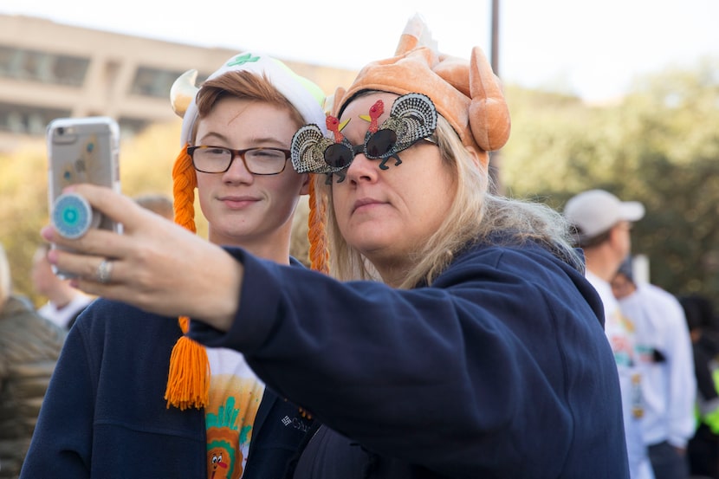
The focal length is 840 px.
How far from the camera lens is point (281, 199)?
2.51 m

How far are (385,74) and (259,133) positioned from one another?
49 centimetres

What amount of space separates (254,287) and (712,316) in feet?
25.5

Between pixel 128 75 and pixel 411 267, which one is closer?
pixel 411 267

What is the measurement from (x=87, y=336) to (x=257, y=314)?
48.9 inches

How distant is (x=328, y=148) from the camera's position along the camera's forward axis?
2.21 meters

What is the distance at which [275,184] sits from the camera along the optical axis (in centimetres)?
248

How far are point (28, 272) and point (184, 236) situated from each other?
92.5ft

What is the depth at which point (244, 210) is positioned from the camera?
2461mm

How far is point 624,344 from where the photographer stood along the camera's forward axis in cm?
497

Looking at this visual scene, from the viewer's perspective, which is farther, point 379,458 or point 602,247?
point 602,247

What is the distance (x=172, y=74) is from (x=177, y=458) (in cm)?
4722

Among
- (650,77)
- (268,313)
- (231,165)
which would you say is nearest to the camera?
(268,313)

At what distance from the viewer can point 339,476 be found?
71.4 inches

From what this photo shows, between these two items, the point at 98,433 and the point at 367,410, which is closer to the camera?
the point at 367,410

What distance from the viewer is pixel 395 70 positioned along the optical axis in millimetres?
2160

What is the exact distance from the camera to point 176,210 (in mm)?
2588

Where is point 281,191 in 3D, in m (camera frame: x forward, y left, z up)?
(2.51, 0.23, 0.14)

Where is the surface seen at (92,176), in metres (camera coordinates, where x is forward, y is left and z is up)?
(1.30, 0.41, 0.10)

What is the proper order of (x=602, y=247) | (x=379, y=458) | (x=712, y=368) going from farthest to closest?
(x=712, y=368)
(x=602, y=247)
(x=379, y=458)

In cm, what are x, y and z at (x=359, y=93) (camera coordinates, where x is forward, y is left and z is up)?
(224, 0, 39)

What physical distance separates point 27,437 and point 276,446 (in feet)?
7.72

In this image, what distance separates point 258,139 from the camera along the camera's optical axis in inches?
97.2
